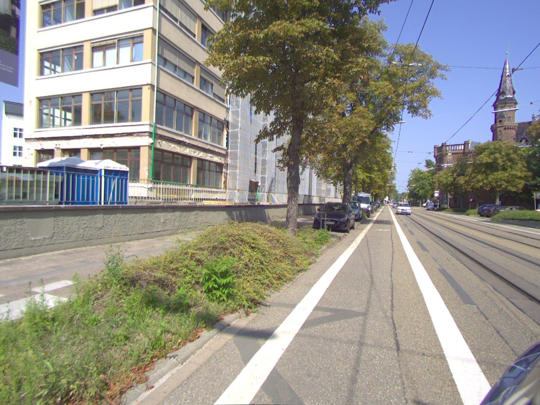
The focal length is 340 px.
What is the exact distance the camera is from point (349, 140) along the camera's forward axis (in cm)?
1909

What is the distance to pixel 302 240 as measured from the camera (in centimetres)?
923

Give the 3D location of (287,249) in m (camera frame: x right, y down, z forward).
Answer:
(0.38, 0.99, 7.45)

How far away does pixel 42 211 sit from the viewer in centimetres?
673

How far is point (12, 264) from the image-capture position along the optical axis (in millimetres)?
5715

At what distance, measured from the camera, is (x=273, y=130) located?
10620 mm

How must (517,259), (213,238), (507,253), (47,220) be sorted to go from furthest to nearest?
(507,253) → (517,259) → (47,220) → (213,238)

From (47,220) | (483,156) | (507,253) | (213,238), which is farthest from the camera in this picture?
(483,156)

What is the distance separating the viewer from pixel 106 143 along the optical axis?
24212 mm

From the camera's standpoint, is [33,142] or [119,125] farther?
[33,142]

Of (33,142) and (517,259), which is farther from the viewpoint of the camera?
(33,142)

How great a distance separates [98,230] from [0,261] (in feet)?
8.16

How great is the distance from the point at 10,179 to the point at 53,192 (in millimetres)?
1020

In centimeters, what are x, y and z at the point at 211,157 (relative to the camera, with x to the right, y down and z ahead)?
(-556, -411, 3151)

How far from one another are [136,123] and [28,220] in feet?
60.3

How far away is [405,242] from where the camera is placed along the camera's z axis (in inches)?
492

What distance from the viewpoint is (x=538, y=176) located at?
1854 inches

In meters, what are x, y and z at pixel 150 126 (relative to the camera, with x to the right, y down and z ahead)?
(-8.40, -5.15, 23.06)

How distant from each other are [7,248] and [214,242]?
405 centimetres

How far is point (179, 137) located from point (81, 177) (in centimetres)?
1926

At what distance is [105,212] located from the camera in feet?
27.3

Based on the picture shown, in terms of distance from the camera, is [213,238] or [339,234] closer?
[213,238]

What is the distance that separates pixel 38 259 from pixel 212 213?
7.80 metres
